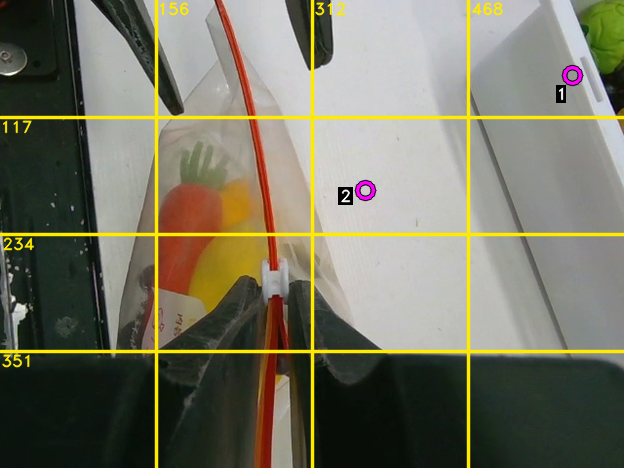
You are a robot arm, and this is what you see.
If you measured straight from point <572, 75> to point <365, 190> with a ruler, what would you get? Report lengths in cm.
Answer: 19.3 centimeters
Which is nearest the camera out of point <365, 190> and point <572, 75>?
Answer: Point <572, 75>
